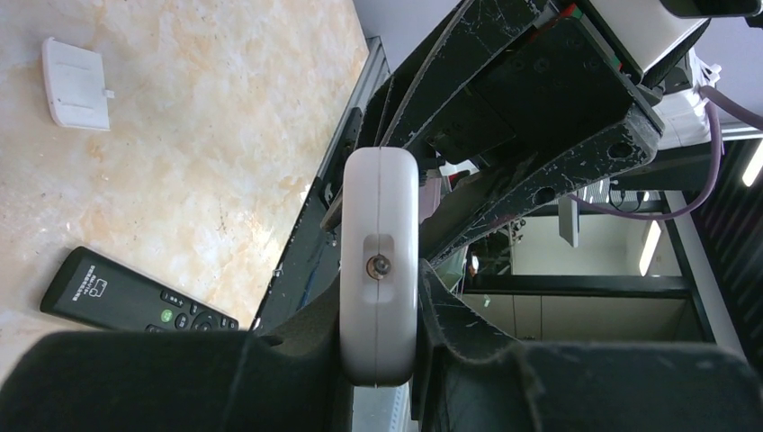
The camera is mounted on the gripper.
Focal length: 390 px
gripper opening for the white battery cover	1.4 inches
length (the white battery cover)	1.9 inches
